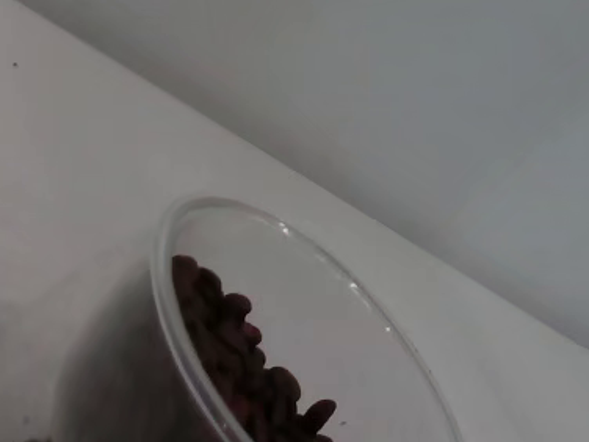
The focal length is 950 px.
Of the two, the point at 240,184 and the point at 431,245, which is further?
the point at 431,245

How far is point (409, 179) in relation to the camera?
21.03 inches

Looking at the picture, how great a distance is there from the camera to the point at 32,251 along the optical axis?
0.280m

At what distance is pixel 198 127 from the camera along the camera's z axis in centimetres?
43.0

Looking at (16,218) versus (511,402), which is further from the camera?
(511,402)

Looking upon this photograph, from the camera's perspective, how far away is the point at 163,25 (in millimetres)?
422

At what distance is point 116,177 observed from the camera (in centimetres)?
34.6

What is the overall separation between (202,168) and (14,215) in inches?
4.97

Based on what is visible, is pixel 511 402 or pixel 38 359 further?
pixel 511 402

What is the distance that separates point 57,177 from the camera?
31.7 cm

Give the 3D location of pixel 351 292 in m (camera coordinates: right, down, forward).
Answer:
(0.015, 0.018, 0.244)

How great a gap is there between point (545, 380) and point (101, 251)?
345mm

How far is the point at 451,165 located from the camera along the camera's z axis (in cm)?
53.6

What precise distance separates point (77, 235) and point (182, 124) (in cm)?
12.5

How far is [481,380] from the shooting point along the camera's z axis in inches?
19.11

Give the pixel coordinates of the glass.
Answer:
[307,394]

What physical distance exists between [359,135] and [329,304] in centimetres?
26.9

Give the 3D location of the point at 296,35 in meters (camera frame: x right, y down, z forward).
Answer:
(0.001, -0.087, 0.444)
